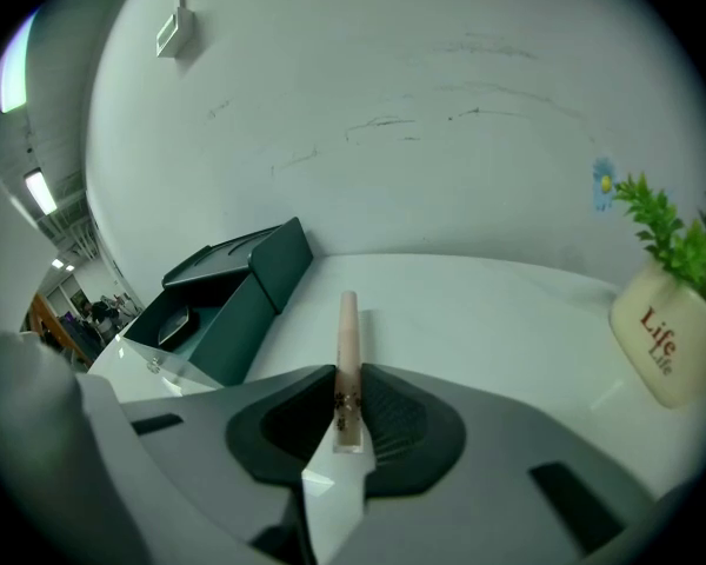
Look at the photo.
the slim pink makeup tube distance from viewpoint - 13.5cm
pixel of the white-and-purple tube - No white-and-purple tube in this image
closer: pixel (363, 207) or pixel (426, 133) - Pixel (426, 133)
